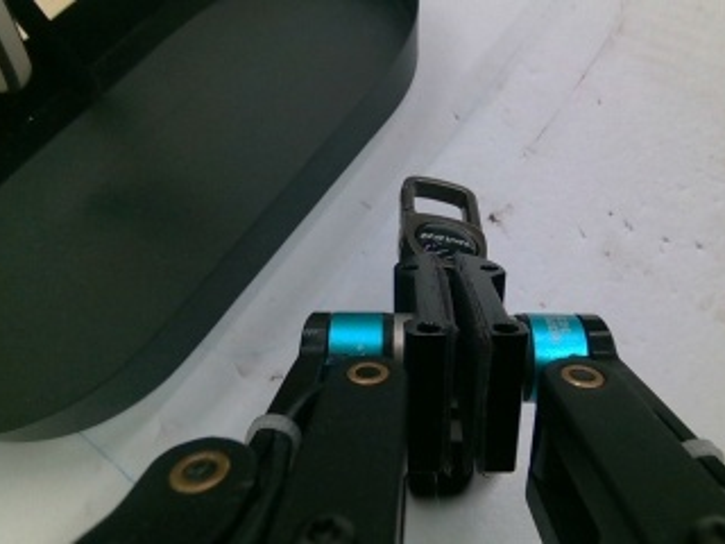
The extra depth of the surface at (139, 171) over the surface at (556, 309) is 0.043 m.
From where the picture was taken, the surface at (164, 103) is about 0.255 m away.
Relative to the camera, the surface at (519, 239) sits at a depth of 0.211 m.
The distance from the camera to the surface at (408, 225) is 0.162 m.
